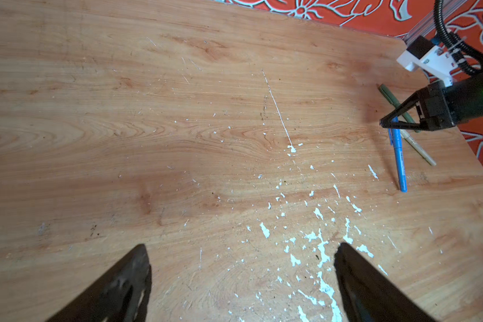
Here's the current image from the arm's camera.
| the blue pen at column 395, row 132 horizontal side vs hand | Right. |
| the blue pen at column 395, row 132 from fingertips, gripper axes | 30.3 cm right, 6.4 cm down and 28.0 cm forward. |
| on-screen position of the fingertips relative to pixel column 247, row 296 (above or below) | Above. |
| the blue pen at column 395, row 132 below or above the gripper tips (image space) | Above. |
